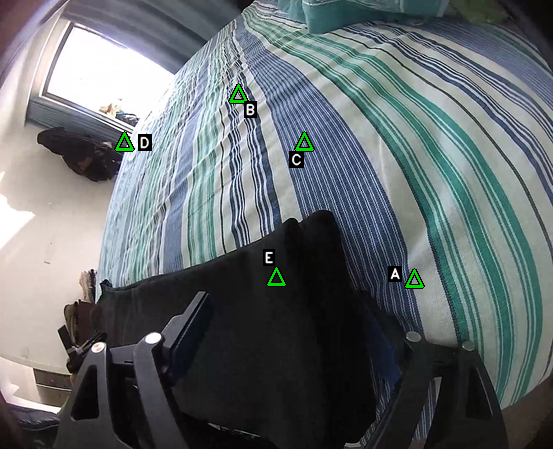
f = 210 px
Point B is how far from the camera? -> 26.7 centimetres
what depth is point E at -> 11.6 centimetres
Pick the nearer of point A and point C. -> Point A
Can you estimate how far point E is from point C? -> 10.0 centimetres
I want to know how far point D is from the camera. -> 217.1 centimetres
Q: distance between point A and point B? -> 32.6 centimetres
